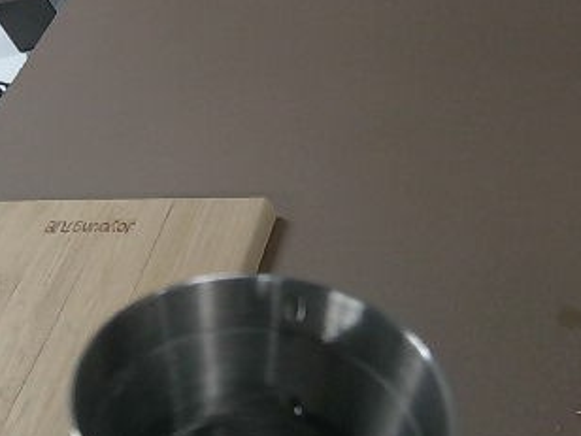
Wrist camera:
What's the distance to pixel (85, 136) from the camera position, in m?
I'd say 0.641m.
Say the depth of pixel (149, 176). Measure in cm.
I'd estimate 58.3cm.
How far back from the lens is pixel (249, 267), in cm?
The camera is 48.5cm from pixel (249, 267).
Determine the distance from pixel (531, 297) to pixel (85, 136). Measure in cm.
Best guess: 35.2cm.
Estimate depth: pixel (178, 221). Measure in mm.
Depth: 520mm.
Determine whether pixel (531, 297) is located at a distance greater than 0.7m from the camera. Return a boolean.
False
